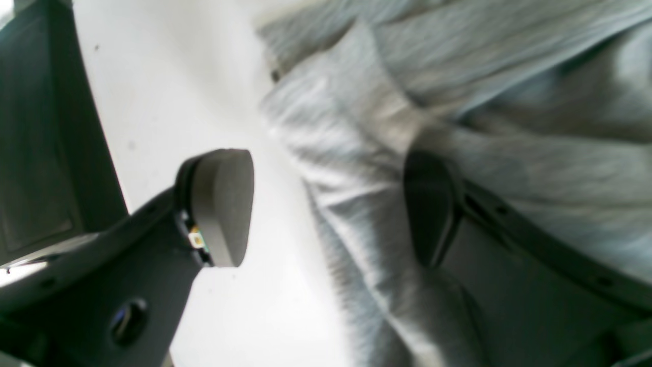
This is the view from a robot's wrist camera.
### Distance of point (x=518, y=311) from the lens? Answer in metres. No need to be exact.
0.06 metres.

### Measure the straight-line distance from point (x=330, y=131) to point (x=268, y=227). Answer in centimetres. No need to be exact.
6 centimetres.

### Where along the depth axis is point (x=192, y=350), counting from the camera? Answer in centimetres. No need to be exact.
14 centimetres.

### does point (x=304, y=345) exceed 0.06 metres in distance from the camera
Yes.

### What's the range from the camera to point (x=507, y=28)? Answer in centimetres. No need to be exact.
11 centimetres.

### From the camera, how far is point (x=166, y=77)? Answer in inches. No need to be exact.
6 inches.

